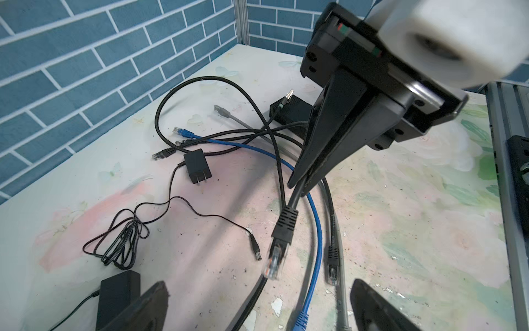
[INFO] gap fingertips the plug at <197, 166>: 0.257 m.
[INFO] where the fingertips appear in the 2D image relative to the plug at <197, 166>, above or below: Below.
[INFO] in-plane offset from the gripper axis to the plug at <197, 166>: Left 0.099 m, down 0.034 m.
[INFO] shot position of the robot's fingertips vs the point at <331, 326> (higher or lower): Higher.
